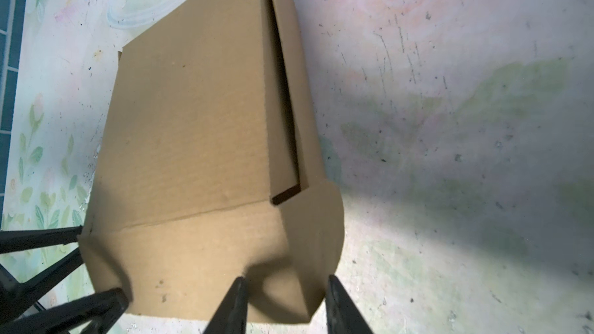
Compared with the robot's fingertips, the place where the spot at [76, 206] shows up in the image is higher.
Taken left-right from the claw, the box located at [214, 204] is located 29 millimetres to the left.
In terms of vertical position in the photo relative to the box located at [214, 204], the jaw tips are further down.
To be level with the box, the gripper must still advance 20 millimetres.
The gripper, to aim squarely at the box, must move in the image up.
